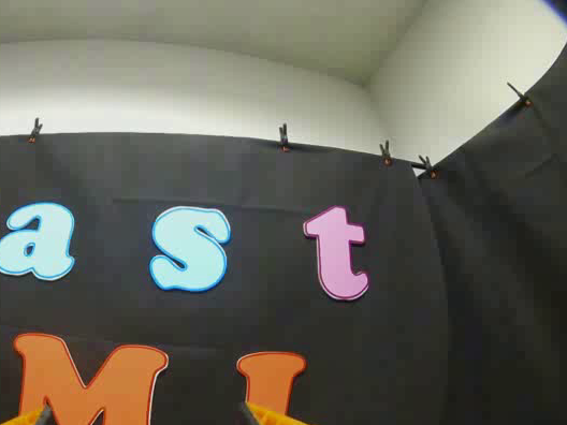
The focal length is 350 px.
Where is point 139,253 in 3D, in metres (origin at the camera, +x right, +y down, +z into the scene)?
(-0.355, 0.116, 0.813)

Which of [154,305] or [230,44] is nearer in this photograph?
[154,305]

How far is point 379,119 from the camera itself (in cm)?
293.0

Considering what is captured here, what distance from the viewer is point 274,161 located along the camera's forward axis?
3.722 feet

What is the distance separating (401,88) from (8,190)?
281.7 cm

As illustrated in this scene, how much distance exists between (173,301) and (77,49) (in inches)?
98.20

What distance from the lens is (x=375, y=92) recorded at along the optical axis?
2.957 meters

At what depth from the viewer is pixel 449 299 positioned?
41.42 inches

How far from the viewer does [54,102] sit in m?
1.789

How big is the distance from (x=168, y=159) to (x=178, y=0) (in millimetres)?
1955

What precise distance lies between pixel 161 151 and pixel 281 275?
55.9cm

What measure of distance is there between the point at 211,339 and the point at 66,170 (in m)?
0.711

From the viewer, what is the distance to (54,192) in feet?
2.793

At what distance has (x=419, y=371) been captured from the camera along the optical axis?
34.77 inches

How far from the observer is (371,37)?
256.5 cm

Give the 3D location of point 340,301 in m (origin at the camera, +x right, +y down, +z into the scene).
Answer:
(0.166, 0.260, 0.921)

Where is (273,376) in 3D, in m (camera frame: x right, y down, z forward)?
(0.002, 0.430, 0.748)

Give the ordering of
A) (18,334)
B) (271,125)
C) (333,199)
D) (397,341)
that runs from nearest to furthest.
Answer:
(18,334) < (397,341) < (333,199) < (271,125)

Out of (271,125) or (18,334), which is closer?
(18,334)

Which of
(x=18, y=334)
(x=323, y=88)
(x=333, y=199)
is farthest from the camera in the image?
(x=323, y=88)

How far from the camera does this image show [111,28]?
7.107 feet

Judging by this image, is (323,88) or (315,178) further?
(323,88)

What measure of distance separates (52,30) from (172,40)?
96.1 cm
